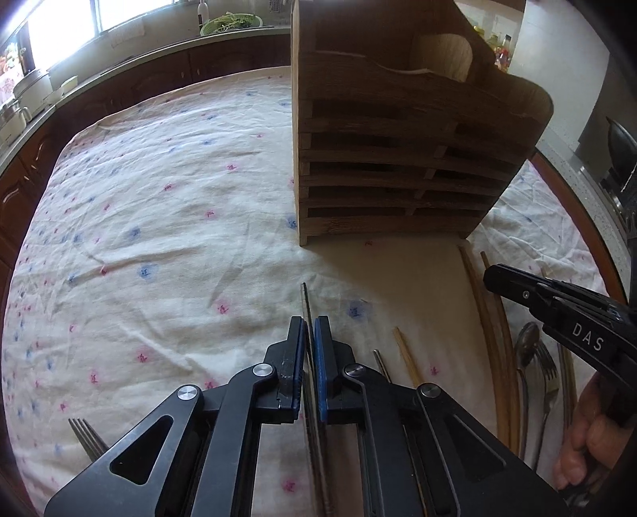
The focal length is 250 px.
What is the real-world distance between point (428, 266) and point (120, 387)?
21.4 centimetres

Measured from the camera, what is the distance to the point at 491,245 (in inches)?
6.65

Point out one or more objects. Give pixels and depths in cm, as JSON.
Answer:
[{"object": "tablecloth", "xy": [167, 223], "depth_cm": 16.3}, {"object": "wooden rack", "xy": [398, 159], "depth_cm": 10.6}, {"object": "metal chopstick", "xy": [305, 302], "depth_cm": 13.8}]

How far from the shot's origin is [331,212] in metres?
0.137

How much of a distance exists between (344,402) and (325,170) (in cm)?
9.7

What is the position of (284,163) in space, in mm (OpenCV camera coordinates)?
(-19, -85, 202)

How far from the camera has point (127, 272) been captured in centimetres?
13.9

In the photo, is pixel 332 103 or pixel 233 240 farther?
pixel 233 240

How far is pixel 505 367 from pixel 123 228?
307 mm

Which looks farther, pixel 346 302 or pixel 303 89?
pixel 346 302

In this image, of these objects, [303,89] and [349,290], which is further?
[349,290]

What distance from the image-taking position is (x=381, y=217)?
0.469ft

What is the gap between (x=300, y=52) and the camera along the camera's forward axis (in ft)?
0.200

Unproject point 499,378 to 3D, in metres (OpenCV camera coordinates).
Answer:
(0.129, 0.078, 0.113)

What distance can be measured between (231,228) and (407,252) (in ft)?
0.402

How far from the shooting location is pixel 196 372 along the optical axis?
0.112 metres

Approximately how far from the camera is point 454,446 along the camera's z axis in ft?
0.132

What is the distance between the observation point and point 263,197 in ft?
0.587
